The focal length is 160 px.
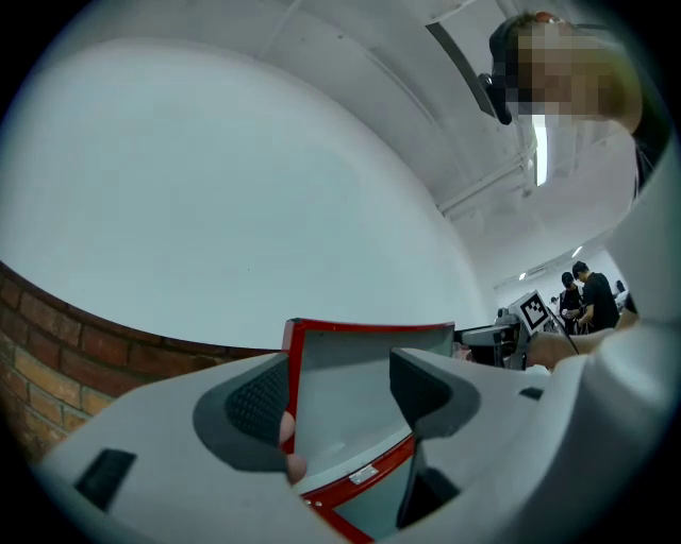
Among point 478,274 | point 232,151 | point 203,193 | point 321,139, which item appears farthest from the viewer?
point 478,274

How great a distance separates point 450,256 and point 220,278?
146.5 cm

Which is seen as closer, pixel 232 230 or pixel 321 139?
pixel 232 230

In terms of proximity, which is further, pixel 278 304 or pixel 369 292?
pixel 369 292

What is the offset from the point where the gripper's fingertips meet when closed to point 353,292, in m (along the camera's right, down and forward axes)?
(0.019, -0.011, 0.219)

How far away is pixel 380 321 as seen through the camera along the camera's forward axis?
35.1 centimetres

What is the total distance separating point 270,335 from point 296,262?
0.124m

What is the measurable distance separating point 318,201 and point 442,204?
1939 millimetres

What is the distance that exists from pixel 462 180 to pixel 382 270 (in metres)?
2.373

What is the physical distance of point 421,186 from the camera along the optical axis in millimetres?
1579

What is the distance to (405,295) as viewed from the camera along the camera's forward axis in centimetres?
46.3

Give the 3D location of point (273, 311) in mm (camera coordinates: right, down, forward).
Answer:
(-95, 57, 216)

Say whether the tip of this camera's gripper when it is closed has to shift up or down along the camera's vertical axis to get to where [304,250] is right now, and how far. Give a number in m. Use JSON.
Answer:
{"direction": "up", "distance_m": 0.094}

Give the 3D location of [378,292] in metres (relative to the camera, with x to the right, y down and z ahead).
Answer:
(0.091, 0.050, 0.382)

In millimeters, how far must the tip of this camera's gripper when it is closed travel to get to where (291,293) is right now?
158

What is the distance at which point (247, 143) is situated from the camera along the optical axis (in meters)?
0.281

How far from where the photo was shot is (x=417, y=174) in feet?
5.480

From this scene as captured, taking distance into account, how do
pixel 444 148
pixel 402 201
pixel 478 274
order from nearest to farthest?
pixel 402 201
pixel 444 148
pixel 478 274

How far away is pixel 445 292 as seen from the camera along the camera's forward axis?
2.484 feet

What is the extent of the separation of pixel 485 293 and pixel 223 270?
370.4cm

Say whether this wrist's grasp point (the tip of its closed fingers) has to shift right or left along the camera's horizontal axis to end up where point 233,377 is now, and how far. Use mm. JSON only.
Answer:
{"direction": "left", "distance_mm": 52}

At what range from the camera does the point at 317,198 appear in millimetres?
363

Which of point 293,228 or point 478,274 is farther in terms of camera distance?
point 478,274

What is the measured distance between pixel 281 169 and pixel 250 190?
0.114 metres

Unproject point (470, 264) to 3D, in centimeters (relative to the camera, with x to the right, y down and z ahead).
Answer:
(219.9, -14.0, 228.0)

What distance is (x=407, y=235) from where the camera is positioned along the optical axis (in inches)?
25.50

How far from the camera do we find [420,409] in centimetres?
5.7
